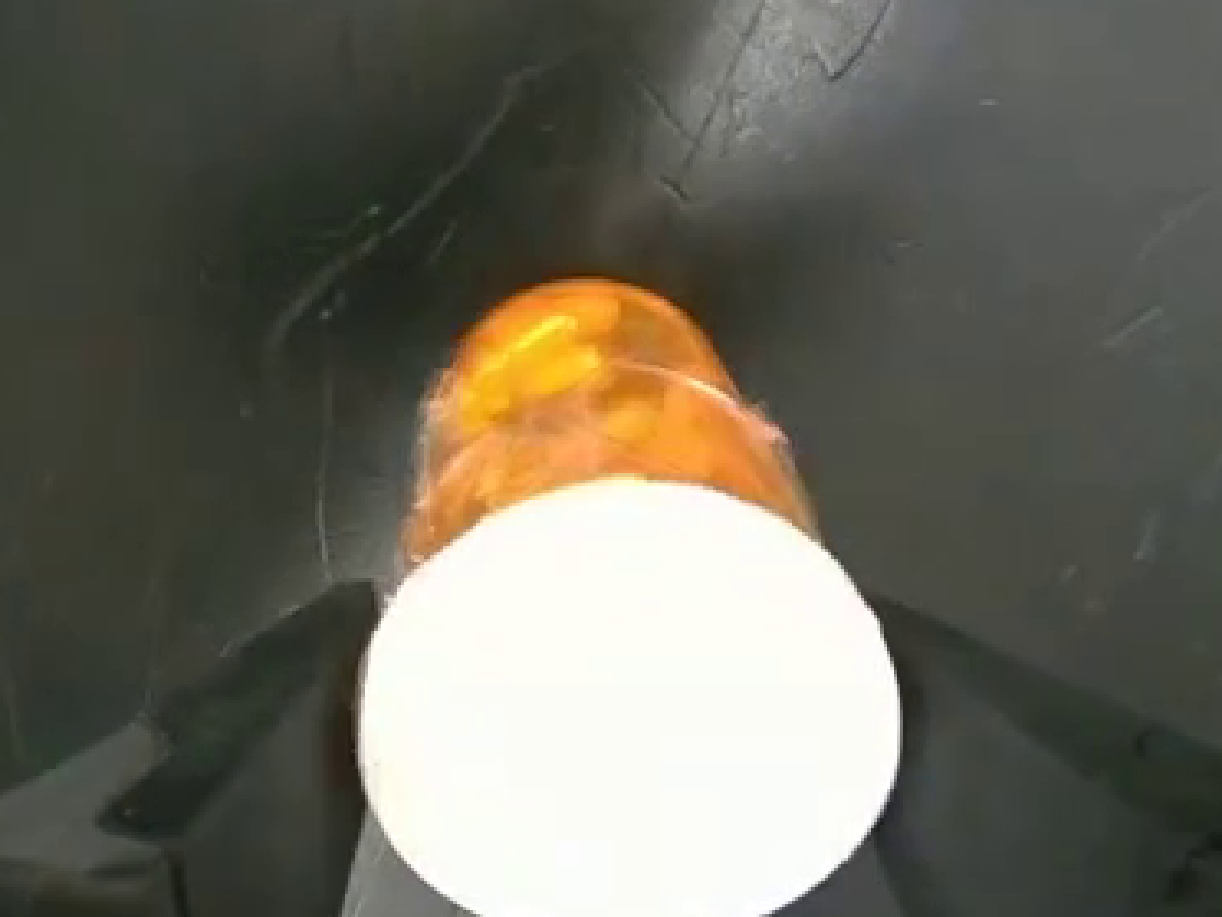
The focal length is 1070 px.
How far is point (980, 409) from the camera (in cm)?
14.5
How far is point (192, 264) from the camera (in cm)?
13.7
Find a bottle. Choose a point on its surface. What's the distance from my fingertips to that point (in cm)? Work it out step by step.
Where the fingertips would meet: pixel (610, 629), depth ≈ 11.0 cm
Bottle: pixel (629, 724), depth ≈ 8.2 cm
Forward = object depth - fingertip depth = 8.2 - 11.0 = -2.8 cm
Right of the fingertips ≈ -0.1 cm
Down from the fingertips ≈ 0.3 cm
Distance = sqrt(forward^2 + right^2 + down^2) = sqrt((-2.8)^2 + (-0.1)^2 + 0.3^2) = 2.8 cm
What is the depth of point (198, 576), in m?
0.15
